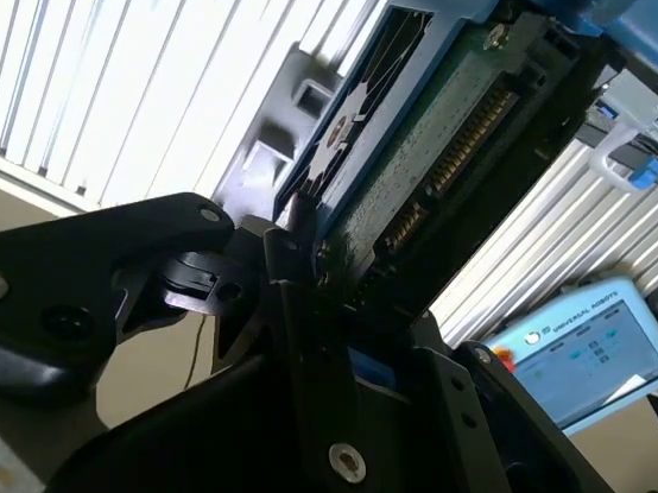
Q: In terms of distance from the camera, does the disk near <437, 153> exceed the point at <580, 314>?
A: No.
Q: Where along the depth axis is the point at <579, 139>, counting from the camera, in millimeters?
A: Approximately 455 millimeters.
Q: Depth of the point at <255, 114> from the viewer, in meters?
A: Approximately 0.45 meters.
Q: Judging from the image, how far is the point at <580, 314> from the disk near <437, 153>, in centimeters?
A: Approximately 53 centimeters.
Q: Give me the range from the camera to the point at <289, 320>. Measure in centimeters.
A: Approximately 8 centimeters.
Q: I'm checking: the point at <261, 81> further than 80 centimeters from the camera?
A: No.
